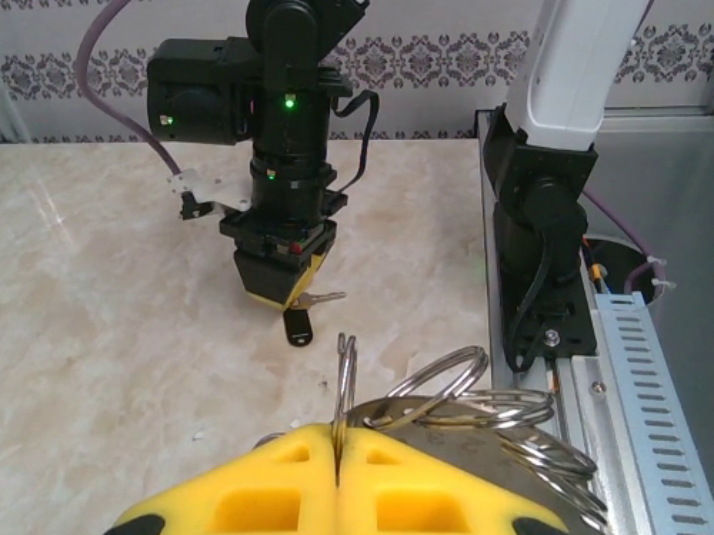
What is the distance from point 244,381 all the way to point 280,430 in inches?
2.23

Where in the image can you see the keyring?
(486, 405)

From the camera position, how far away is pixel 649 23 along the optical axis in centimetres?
65.3

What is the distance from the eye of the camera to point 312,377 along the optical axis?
1.481 feet

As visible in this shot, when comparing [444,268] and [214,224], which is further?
[214,224]

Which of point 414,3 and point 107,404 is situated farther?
point 414,3

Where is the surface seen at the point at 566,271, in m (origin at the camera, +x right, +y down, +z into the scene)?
(0.174, 0.003, 0.476)

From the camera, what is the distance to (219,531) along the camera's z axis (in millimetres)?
66

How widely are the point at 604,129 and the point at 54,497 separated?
26.97 inches

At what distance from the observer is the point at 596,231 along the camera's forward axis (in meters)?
0.56

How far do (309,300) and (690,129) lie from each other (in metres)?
0.51

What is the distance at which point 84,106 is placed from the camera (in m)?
0.83

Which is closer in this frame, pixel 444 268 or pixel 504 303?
pixel 504 303

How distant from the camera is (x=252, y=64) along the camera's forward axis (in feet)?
1.13

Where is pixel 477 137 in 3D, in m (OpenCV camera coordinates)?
(0.166, -0.180, 0.780)

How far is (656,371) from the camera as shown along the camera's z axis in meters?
0.43

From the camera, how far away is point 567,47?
36.4 centimetres

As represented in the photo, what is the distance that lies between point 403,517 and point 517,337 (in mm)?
398
